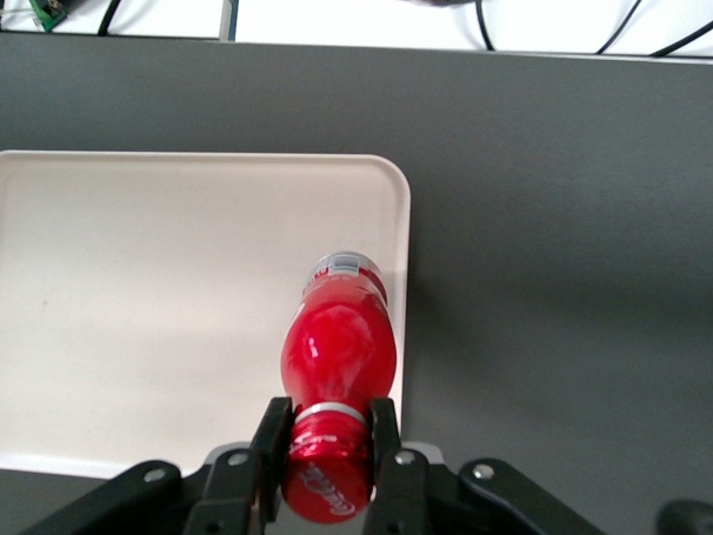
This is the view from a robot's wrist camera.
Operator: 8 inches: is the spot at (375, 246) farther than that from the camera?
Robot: yes
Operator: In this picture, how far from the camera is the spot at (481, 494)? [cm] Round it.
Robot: 10 centimeters
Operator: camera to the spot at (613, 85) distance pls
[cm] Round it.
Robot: 36 centimeters
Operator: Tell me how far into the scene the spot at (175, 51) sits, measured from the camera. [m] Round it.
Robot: 0.39 meters
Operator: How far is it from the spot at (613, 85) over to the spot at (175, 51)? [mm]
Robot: 365 millimeters
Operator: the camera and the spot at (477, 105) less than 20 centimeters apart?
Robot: no
